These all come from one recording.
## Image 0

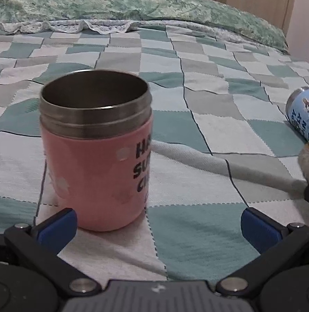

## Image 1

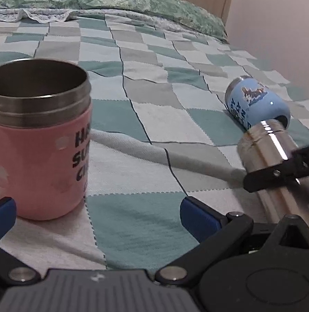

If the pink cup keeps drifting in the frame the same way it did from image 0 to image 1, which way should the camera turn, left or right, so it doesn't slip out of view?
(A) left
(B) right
A
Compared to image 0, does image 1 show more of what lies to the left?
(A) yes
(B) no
B
